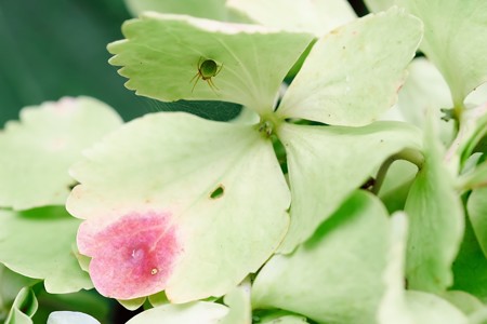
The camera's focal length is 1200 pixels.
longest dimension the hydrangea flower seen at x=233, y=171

5.8cm or so.

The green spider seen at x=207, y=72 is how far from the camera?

17.3cm, roughly.

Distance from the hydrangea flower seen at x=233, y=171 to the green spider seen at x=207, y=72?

It comes to 1.6cm.

